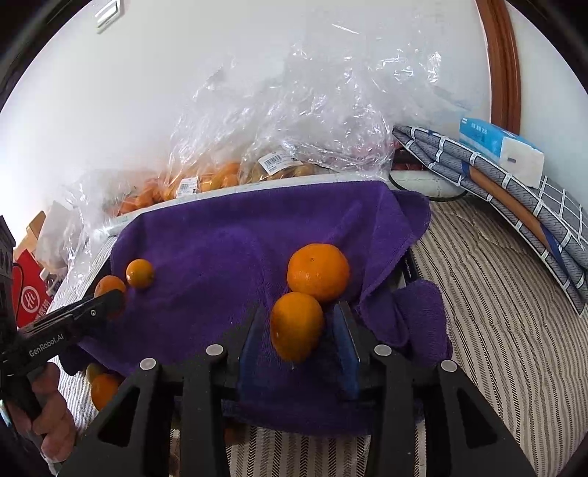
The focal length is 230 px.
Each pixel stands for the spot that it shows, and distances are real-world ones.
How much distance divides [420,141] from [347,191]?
12.4 centimetres

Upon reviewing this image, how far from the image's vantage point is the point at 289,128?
0.924ft

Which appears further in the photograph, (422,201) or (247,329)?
(422,201)

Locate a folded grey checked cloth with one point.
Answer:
[514, 197]

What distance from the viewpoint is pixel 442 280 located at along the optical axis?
156 millimetres

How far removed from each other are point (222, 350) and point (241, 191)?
206 mm

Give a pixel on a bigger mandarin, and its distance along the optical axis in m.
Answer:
(318, 272), 0.140 m

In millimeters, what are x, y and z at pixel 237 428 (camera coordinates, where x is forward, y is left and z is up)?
(105, 37, -111)

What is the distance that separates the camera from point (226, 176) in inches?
12.49

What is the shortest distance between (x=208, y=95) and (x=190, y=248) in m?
0.285

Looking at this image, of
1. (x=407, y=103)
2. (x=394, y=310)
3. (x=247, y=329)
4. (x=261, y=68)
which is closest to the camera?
(x=247, y=329)

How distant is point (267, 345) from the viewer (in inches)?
5.51

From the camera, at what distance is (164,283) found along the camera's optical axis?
8.01 inches

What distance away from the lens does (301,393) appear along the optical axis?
0.368ft

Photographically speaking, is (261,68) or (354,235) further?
(261,68)

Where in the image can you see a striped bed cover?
(495, 294)

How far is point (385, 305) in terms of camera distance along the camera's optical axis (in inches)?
5.19

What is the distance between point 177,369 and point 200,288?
0.131m

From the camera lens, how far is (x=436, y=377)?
0.059m

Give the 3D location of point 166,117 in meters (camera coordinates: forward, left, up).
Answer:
(0.334, 0.258, 0.262)
